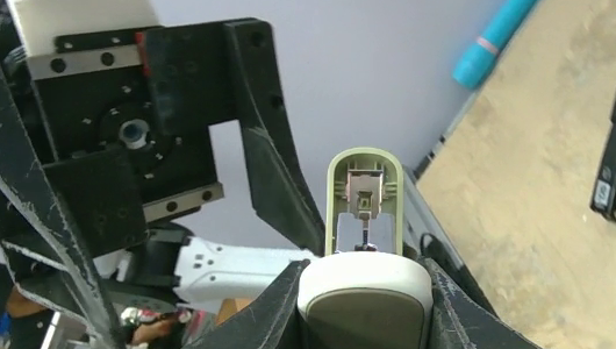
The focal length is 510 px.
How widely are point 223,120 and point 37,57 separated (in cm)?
8.3

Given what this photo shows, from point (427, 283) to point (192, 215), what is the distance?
0.743 m

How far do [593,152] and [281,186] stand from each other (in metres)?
0.399

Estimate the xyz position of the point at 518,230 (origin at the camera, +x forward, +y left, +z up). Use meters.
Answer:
(0.548, -0.240, -0.064)

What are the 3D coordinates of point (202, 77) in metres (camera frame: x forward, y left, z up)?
(0.257, 0.050, 0.047)

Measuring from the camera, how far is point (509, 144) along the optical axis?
0.614 metres

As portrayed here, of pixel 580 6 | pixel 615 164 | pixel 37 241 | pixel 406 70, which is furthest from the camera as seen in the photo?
pixel 406 70

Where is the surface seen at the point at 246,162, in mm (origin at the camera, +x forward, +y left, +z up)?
(271, 31, 6)

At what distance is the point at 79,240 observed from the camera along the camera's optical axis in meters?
0.195

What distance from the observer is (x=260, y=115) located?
0.248m

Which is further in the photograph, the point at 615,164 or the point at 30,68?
the point at 615,164

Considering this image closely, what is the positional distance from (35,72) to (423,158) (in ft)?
2.219

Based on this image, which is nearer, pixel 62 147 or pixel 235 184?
pixel 62 147

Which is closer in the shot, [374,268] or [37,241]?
[374,268]

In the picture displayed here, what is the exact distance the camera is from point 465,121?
719 mm

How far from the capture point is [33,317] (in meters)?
1.504

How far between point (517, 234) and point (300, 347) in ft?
1.650

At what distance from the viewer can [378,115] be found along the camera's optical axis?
2.563 feet

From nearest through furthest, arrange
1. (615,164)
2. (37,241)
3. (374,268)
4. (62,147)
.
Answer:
(374,268) < (37,241) < (62,147) < (615,164)

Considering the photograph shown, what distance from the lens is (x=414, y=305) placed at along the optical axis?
10.0 centimetres

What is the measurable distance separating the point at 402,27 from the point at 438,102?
5.38 inches

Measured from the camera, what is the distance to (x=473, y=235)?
2.015 ft

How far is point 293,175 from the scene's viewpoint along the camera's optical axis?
23.9 cm
